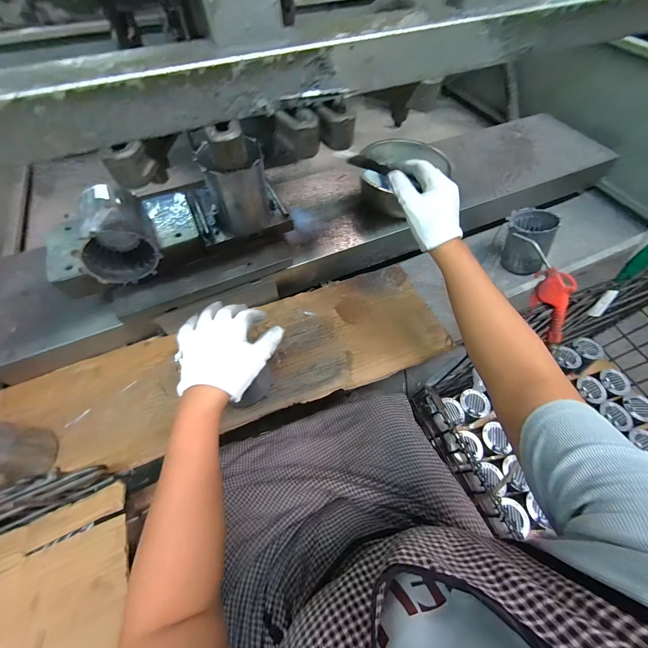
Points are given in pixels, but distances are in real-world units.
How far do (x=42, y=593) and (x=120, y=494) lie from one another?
4.67 inches

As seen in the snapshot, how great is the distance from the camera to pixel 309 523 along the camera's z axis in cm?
47.8

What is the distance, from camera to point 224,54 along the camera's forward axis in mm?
225

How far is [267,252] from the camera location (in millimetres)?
499

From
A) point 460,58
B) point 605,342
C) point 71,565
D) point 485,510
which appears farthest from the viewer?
point 605,342

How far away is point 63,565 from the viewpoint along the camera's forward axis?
363 millimetres

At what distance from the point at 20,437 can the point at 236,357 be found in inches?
11.69

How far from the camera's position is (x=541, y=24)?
295 mm

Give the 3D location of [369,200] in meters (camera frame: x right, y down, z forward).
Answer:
(0.098, -0.269, 0.627)

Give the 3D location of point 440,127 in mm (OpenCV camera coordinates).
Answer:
(376, -634, 936)

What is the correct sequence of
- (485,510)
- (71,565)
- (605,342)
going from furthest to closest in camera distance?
(605,342) > (485,510) > (71,565)

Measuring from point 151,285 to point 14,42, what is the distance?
1.151 ft

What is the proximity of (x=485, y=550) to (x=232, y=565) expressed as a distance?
1.308 feet

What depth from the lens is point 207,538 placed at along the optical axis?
0.932 ft

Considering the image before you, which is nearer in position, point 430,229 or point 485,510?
point 430,229

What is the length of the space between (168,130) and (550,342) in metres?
0.661

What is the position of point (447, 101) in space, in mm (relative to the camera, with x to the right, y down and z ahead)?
(482, -869, 1128)

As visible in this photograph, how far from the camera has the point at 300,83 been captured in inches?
9.76

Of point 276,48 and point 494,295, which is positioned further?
point 494,295

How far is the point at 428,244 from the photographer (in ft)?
1.244

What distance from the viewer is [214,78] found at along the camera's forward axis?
22.4cm

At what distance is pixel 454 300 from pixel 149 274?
45.7cm
